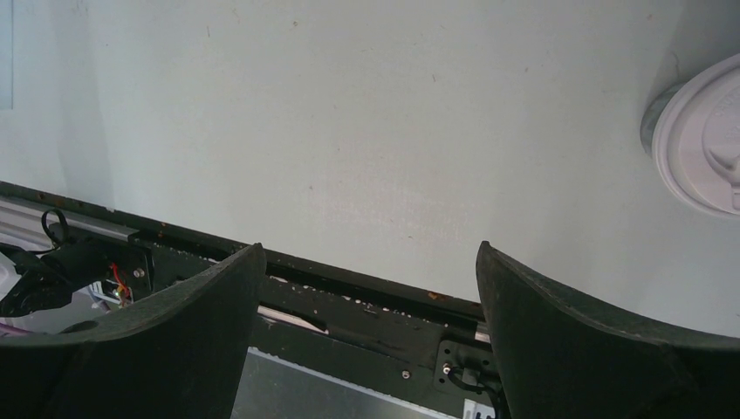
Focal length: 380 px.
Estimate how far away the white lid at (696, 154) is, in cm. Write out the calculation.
Actual size ≈ 7.1 cm
Opposite edges: (696, 76), (696, 208)
Size in the image = 208 - 76 = 132 px
Depth = focal length × actual size / size in the image = 380 × 7.1 / 132 = 20.4 cm
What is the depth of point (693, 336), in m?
0.07
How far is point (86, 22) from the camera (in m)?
0.44
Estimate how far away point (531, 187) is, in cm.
33.0
